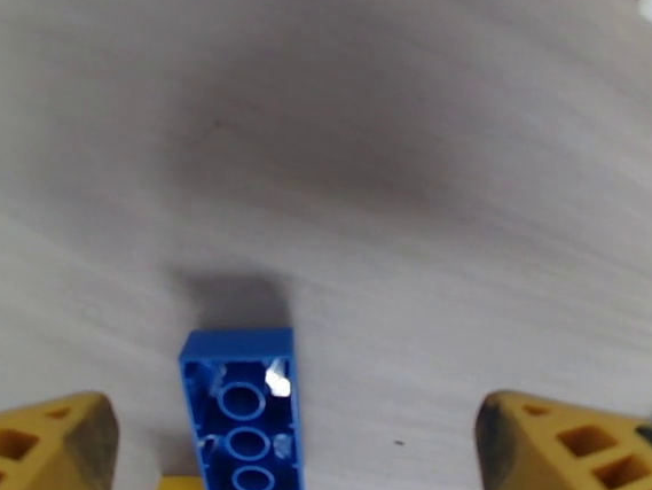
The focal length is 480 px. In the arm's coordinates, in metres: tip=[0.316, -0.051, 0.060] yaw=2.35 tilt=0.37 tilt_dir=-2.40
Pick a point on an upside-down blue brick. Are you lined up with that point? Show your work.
Upside-down blue brick: at (243, 421)
Spot straight below the gripper: (292, 356)
Offset right in the picture ≈ -0.014 m
Offset up in the picture ≈ -0.023 m
Picture right, in the arm's axes = (cos(yaw), sin(yaw)) = (cos(2.35), sin(2.35)) = (-0.703, 0.711)
Picture up, in the arm's axes = (-sin(yaw), cos(yaw)) = (-0.711, -0.703)
Move = offset right × picture right + offset up × picture up = -0.014 × (-0.703, 0.711) + (-0.023) × (-0.711, -0.703) = (0.026, 0.006) m
New position = tip + move = (0.316, -0.051) + (0.026, 0.006) = (0.342, -0.045) m
Length of the move = √(0.026² + 0.006²) = 0.027 m
Lined up (within 0.02 m)? 0.027 ≥ 0.02, so no
